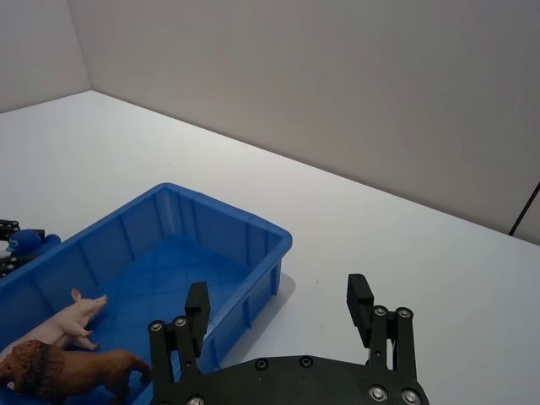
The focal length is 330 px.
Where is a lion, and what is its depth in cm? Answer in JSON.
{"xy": [58, 371], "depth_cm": 22.1}
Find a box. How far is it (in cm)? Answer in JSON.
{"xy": [252, 227], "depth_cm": 33.9}
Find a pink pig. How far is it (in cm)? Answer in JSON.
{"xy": [58, 321], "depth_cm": 28.1}
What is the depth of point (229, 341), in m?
0.29
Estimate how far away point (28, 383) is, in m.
0.21
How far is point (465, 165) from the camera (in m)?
0.44
